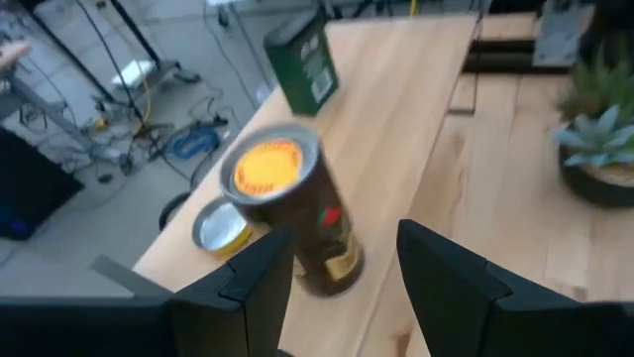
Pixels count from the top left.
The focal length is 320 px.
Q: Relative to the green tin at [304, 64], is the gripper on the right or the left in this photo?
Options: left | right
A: right
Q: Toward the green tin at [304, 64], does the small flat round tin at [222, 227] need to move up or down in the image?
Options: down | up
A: up
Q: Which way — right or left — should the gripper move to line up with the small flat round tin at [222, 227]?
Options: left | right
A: left
